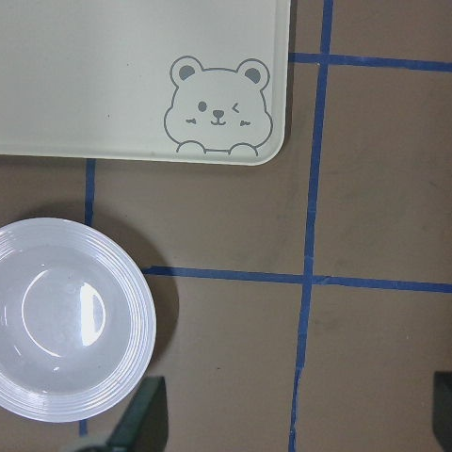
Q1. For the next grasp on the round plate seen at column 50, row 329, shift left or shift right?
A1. left

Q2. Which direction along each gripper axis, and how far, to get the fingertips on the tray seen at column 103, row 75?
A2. left by 18.3 centimetres; up by 18.2 centimetres; forward by 32.2 centimetres

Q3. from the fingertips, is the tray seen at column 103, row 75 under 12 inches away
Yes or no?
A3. no

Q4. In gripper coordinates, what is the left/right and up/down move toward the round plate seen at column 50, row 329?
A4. left by 25.1 centimetres; down by 9.2 centimetres

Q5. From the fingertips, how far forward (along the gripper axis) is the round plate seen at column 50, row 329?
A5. around 31.6 centimetres

